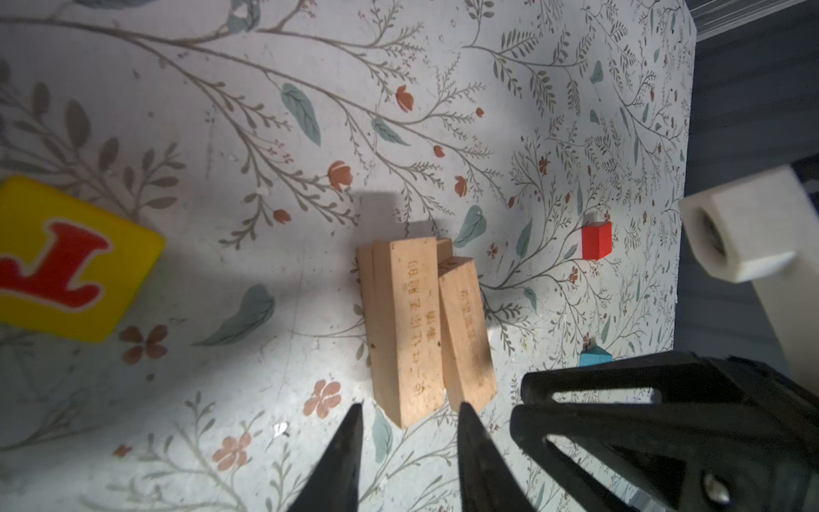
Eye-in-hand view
> the red block at pixel (598, 230) less than 10 centimeters from the end effector fingertips
True or false?
False
> the red letter at pixel (75, 242) less than 5 centimeters from the end effector fingertips
True or false?
False
